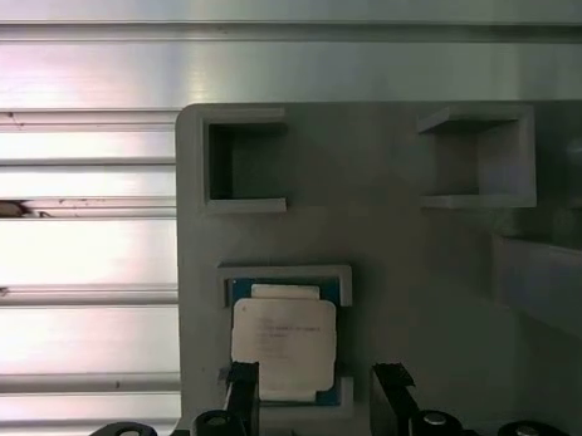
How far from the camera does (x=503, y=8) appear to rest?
0.741 ft

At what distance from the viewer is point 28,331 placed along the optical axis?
227 millimetres

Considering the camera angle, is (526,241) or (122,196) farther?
(122,196)

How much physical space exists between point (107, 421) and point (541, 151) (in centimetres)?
23.4

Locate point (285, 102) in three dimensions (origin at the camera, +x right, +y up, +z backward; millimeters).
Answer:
(-2, 52, -219)

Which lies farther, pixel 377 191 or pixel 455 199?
pixel 377 191

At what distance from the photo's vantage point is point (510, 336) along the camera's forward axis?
22.9cm

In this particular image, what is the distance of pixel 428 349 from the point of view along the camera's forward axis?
22.8 centimetres

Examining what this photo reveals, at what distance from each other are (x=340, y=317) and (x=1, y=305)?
0.153m

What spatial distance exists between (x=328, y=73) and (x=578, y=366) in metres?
0.177

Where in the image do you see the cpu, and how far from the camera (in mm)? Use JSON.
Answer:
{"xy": [284, 342], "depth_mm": 210}

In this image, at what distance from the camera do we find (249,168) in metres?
0.219

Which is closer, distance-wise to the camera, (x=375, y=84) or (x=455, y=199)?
(x=455, y=199)

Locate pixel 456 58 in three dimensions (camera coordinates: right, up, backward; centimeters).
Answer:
(7.7, 7.4, -22.6)

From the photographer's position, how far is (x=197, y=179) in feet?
0.597

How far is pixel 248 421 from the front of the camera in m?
0.116

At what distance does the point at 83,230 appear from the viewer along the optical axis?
22.5 centimetres

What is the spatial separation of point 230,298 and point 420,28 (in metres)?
0.149
